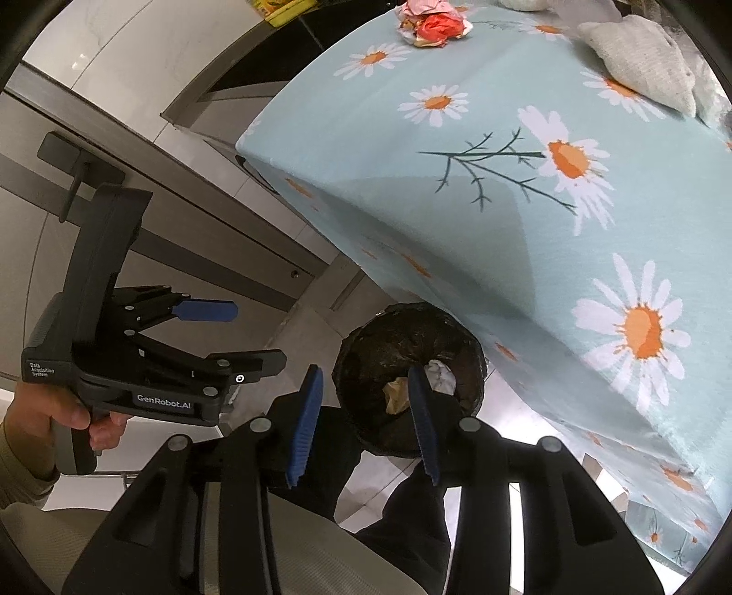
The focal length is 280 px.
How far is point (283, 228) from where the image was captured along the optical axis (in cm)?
91.0

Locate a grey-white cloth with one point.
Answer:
(641,60)

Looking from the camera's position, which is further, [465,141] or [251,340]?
[251,340]

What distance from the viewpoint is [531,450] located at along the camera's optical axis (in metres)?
0.067

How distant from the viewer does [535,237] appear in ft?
0.282

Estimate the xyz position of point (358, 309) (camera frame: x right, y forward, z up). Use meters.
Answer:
(-0.015, 1.091, -0.021)

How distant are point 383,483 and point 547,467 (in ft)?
3.462

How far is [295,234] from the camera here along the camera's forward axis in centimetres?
96.2

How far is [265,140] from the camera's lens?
0.181 meters

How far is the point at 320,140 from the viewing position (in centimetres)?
15.0

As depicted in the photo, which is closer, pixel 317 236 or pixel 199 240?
pixel 199 240

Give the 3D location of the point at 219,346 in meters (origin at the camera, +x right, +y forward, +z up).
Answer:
(-0.585, 1.037, -0.174)

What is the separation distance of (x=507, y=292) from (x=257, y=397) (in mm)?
1320

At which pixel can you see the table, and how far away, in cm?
(503, 207), 9.4 cm

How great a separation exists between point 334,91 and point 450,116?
0.102 metres

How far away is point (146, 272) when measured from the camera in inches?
25.47

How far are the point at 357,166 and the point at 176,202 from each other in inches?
27.95

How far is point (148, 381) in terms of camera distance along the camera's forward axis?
0.098 metres

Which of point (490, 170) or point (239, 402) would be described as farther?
point (239, 402)
